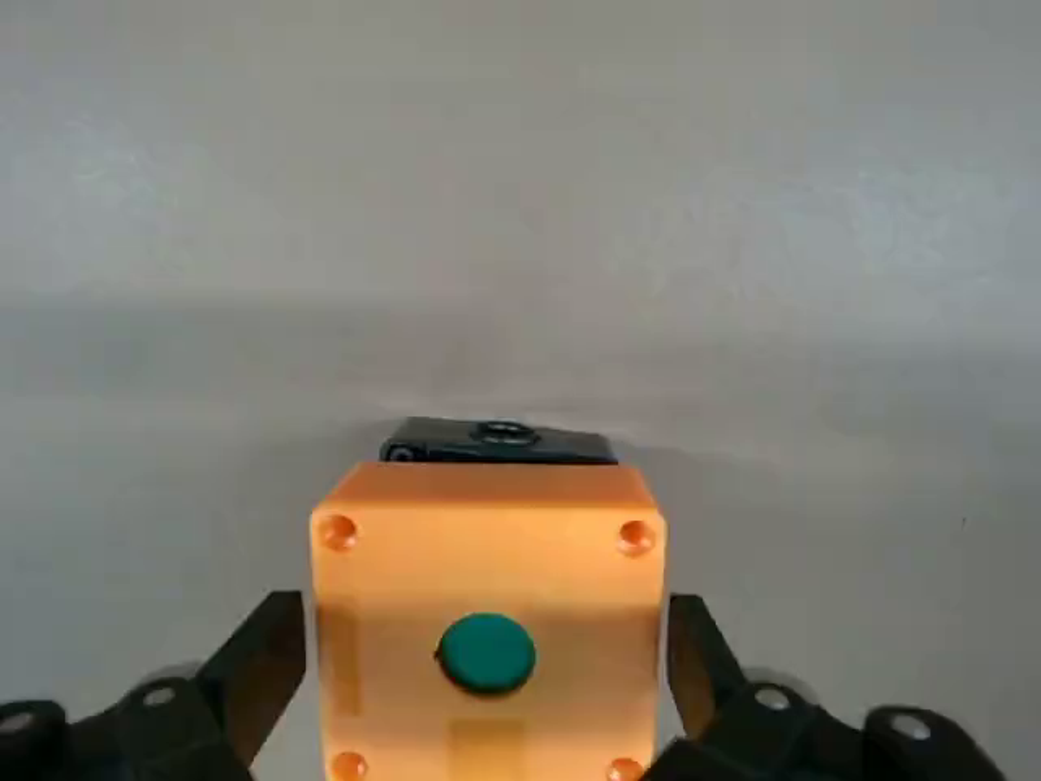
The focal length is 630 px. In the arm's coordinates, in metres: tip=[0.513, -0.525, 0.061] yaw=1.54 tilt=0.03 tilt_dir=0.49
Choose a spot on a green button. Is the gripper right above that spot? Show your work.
Green button: pixel (485, 651)
Going straight down, the gripper lands at: (489, 604)
Error right in the image ≈ 0.000 m
Error up in the image ≈ -0.001 m
Image right, in the arm's axes = (cos(yaw), sin(yaw)) = (cos(1.54), sin(1.54)) = (0.031, 1.000)
Image up, in the arm's axes = (-sin(yaw), cos(yaw)) = (-1.000, 0.031)
Move = error right × image right + error up × image up = 0.000 × (0.031, 1.000) + (-0.001) × (-1.000, 0.031) = (0.001, 0.000) m
Goal = tip + move = (0.513, -0.525) + (0.001, 0.000) = (0.514, -0.525) m
Distance to move = √(0.001² + 0.000²) = 0.001 m
Lined up (within 0.02 m)? 0.001 < 0.02, so yes
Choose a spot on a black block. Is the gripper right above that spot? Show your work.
Black block: pixel (501, 441)
Going straight down, the gripper lands at: (489, 604)
Error right in the image ≈ 0.002 m
Error up in the image ≈ 0.033 m
Image right, in the arm's axes = (cos(yaw), sin(yaw)) = (cos(1.54), sin(1.54)) = (0.031, 1.000)
Image up, in the arm's axes = (-sin(yaw), cos(yaw)) = (-1.000, 0.031)
Move = error right × image right + error up × image up = 0.002 × (0.031, 1.000) + 0.033 × (-1.000, 0.031) = (-0.033, 0.003) m
Goal = tip + move = (0.513, -0.525) + (-0.033, 0.003) = (0.480, -0.522) m
Distance to move = √((-0.033)² + 0.003²) = 0.033 m
Lined up (within 0.02 m)? 0.033 ≥ 0.02, so no
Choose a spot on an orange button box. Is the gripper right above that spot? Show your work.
Orange button box: pixel (488, 562)
Going straight down, the gripper lands at: (489, 604)
Error right in the image ≈ 0.001 m
Error up in the image ≈ 0.019 m
Image right, in the arm's axes = (cos(yaw), sin(yaw)) = (cos(1.54), sin(1.54)) = (0.031, 1.000)
Image up, in the arm's axes = (-sin(yaw), cos(yaw)) = (-1.000, 0.031)
Move = error right × image right + error up × image up = 0.001 × (0.031, 1.000) + 0.019 × (-1.000, 0.031) = (-0.019, 0.002) m
Goal = tip + move = (0.513, -0.525) + (-0.019, 0.002) = (0.494, -0.523) m
Distance to move = √((-0.019)² + 0.002²) = 0.019 m
Lined up (within 0.02 m)? 0.019 < 0.02, so yes
